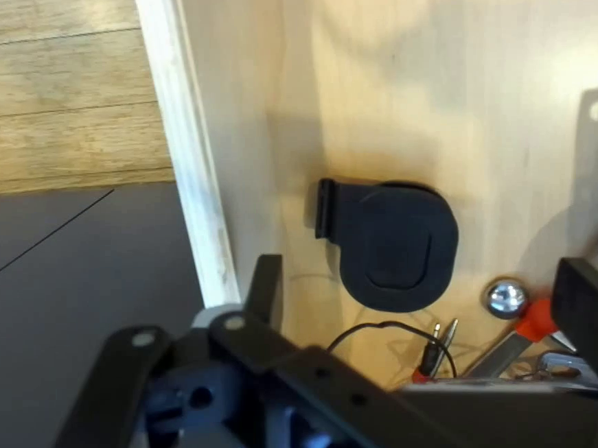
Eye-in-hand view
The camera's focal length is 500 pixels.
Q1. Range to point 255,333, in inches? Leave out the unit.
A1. 4.4

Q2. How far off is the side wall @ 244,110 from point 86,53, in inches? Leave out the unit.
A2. 39.8

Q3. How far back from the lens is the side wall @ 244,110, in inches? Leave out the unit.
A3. 7.6

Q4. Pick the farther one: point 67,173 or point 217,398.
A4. point 67,173

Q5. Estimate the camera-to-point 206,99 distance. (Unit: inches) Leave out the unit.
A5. 5.9

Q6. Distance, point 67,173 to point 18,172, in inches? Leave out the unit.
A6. 4.7

